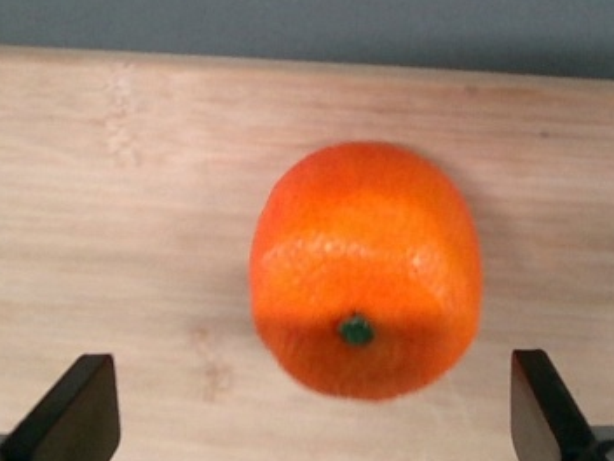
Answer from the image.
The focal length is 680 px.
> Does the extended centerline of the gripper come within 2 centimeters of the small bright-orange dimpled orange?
no
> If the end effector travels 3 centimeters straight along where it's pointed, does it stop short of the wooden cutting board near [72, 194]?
yes
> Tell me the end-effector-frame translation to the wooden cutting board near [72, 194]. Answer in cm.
left: 8.7 centimeters, up: 3.8 centimeters, forward: 6.8 centimeters
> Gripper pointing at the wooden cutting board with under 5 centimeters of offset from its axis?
no
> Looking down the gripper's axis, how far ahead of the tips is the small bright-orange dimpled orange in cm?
0.7 centimeters
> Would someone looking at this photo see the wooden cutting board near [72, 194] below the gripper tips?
no
